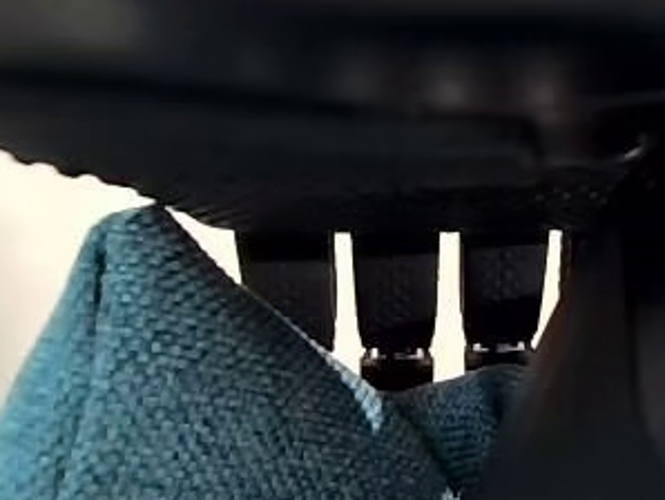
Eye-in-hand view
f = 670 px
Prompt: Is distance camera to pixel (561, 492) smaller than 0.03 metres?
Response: no

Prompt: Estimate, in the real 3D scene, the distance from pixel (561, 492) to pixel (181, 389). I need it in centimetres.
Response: 4.3 centimetres

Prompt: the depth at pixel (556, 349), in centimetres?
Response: 6.1 centimetres

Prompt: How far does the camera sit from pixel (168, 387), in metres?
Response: 0.078 metres

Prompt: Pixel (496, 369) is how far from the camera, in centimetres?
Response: 11.4 centimetres

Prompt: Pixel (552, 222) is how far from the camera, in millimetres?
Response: 87 millimetres

